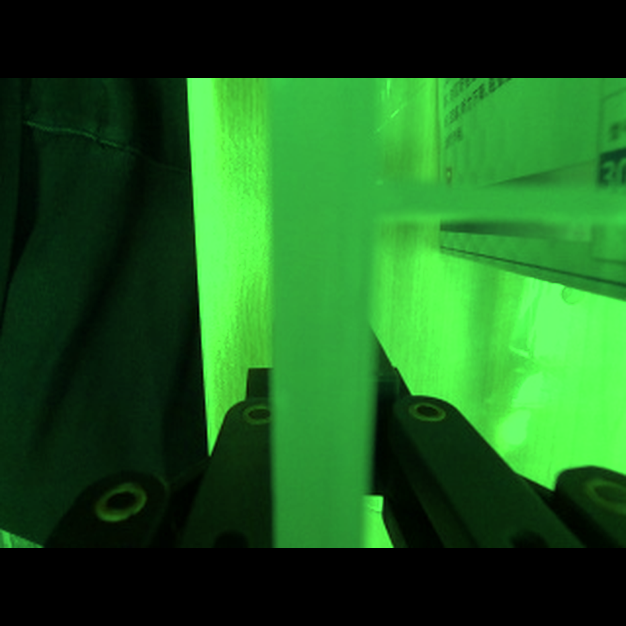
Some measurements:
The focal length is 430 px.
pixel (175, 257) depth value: 19 cm
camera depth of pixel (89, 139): 17 cm
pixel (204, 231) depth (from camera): 12 cm
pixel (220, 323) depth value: 12 cm
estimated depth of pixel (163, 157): 18 cm
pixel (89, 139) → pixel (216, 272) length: 10 cm
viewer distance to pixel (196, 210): 12 cm
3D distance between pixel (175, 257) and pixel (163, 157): 4 cm
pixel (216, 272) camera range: 12 cm
